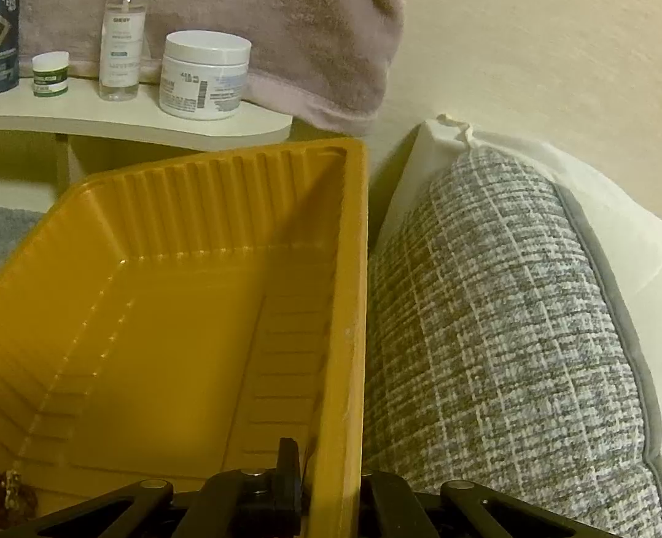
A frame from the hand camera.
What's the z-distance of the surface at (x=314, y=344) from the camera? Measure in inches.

~8.4 in

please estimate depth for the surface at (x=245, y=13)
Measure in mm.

~310 mm

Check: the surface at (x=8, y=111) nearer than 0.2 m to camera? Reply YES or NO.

NO

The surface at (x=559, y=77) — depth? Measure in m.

~0.378 m

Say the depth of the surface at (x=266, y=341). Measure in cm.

~22.1 cm

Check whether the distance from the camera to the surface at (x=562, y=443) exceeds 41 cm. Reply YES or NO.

NO

